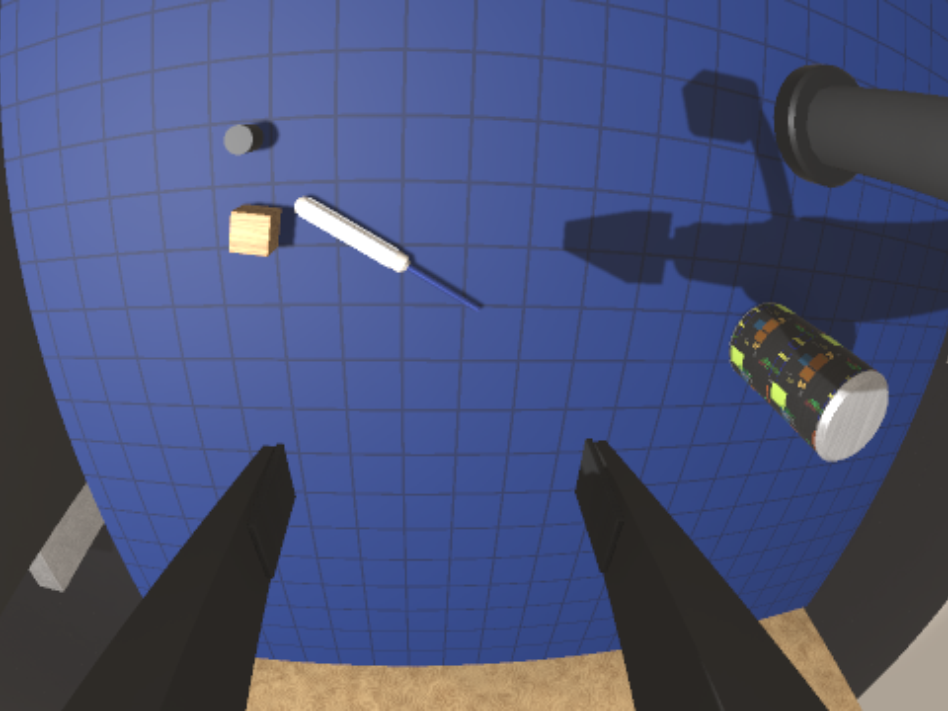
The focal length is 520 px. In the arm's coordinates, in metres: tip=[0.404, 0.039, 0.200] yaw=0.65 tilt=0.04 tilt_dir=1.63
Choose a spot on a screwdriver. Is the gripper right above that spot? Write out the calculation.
Screwdriver: at (368, 243)
Where the gripper would land: (422, 231)
Offset right in the image: about -0.032 m
Offset up in the image: about -0.004 m
Image right, in the arm's axes = (cos(yaw), sin(yaw)) = (cos(0.65), sin(0.65)) = (0.796, 0.605)
Image up, in the arm's axes = (-sin(yaw), cos(yaw)) = (-0.605, 0.796)
Move = offset right * image right + offset up * image up = -0.032 * (0.796, 0.605) + (-0.004) * (-0.605, 0.796) = (-0.023, -0.023) m
Target = tip + move = (0.404, 0.039) + (-0.023, -0.023) = (0.381, 0.016) m
Distance to move = sqrt((-0.023)^2 + (-0.023)^2) = 0.033 m
Lined up (within 0.02 m)? 0.033 >= 0.02, so no
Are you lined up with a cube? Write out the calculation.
Cube: at (253, 230)
Where the gripper would land: (422, 231)
Offset right in the image: about -0.098 m
Offset up in the image: about 0.010 m
Image right, in the arm's axes = (cos(yaw), sin(yaw)) = (cos(0.65), sin(0.65)) = (0.796, 0.605)
Image up, in the arm's axes = (-sin(yaw), cos(yaw)) = (-0.605, 0.796)
Move = offset right * image right + offset up * image up = -0.098 * (0.796, 0.605) + 0.010 * (-0.605, 0.796) = (-0.084, -0.051) m
Target = tip + move = (0.404, 0.039) + (-0.084, -0.051) = (0.320, -0.012) m
Distance to move = sqrt((-0.084)^2 + (-0.051)^2) = 0.098 m
Lined up (within 0.02 m)? 0.098 >= 0.02, so no
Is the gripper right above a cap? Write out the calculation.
Cap: at (243, 139)
Where the gripper would land: (422, 231)
Offset right in the image: about -0.100 m
Offset up in the image: about 0.063 m
Image right, in the arm's axes = (cos(yaw), sin(yaw)) = (cos(0.65), sin(0.65)) = (0.796, 0.605)
Image up, in the arm's axes = (-sin(yaw), cos(yaw)) = (-0.605, 0.796)
Move = offset right * image right + offset up * image up = -0.100 * (0.796, 0.605) + 0.063 * (-0.605, 0.796) = (-0.118, -0.010) m
Target = tip + move = (0.404, 0.039) + (-0.118, -0.010) = (0.286, 0.029) m
Distance to move = sqrt((-0.118)^2 + (-0.010)^2) = 0.118 m
Lined up (within 0.02 m)? 0.118 >= 0.02, so no
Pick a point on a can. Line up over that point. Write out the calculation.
Can: at (810, 380)
Where the gripper would land: (422, 231)
Offset right in the image: about 0.234 m
Offset up in the image: about -0.060 m
Image right, in the arm's axes = (cos(yaw), sin(yaw)) = (cos(0.65), sin(0.65)) = (0.796, 0.605)
Image up, in the arm's axes = (-sin(yaw), cos(yaw)) = (-0.605, 0.796)
Move = offset right * image right + offset up * image up = 0.234 * (0.796, 0.605) + (-0.060) * (-0.605, 0.796) = (0.223, 0.094) m
Target = tip + move = (0.404, 0.039) + (0.223, 0.094) = (0.627, 0.133) m
Distance to move = sqrt(0.223^2 + 0.094^2) = 0.242 m
Lined up before the move (within 0.02 m)? 0.242 >= 0.02, so no
